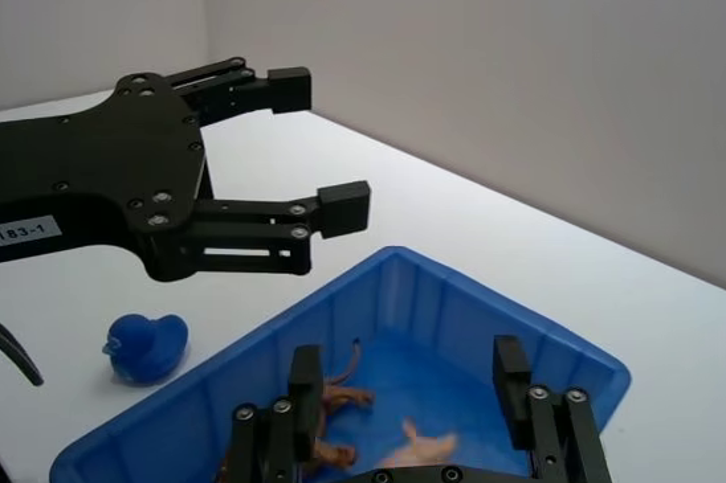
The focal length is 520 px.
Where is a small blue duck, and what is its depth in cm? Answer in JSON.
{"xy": [146, 344], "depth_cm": 32.9}
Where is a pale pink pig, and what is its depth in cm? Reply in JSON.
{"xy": [421, 447], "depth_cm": 30.8}
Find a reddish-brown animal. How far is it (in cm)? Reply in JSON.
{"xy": [346, 396], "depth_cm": 32.5}
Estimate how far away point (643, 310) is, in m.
0.444
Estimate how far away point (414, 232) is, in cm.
51.3
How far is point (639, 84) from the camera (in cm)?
46.3
